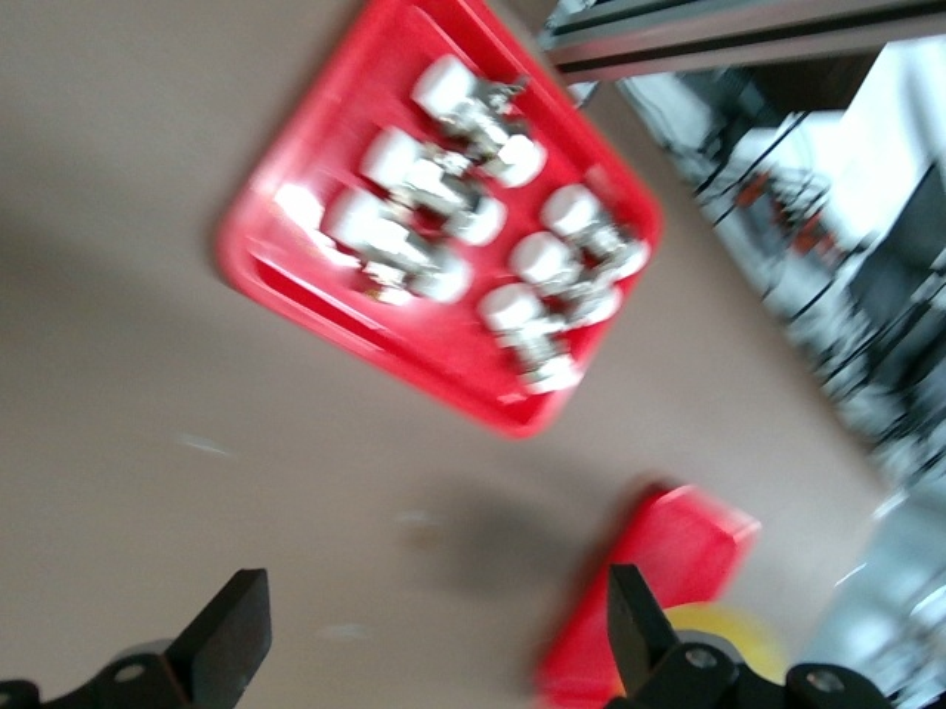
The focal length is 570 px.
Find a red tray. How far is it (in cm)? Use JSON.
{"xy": [281, 262], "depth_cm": 41.6}
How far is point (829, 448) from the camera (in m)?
0.995
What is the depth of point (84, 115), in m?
0.334
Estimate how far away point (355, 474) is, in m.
0.509
